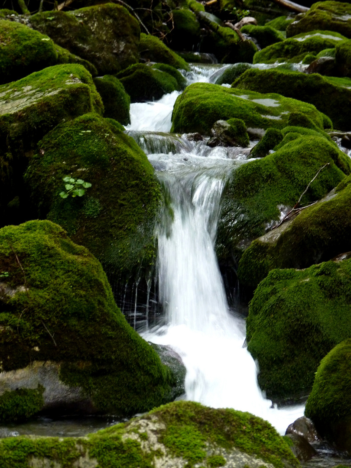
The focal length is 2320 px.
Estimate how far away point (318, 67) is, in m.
14.243
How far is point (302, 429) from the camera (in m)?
9.848
